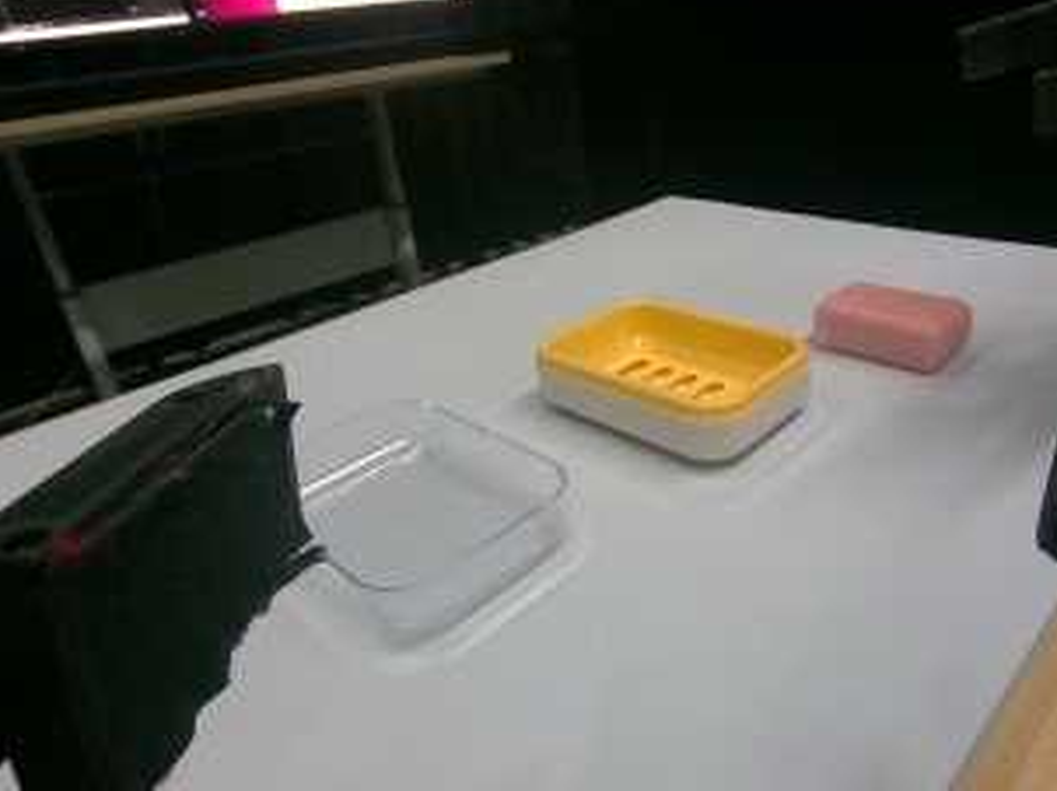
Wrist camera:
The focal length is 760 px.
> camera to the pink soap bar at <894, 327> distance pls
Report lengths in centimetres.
42 centimetres.
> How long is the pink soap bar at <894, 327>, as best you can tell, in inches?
3 inches.
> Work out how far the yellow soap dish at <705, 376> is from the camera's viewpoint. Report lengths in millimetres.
424 millimetres.
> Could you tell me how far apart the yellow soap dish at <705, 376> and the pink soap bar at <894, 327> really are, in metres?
0.11 metres.
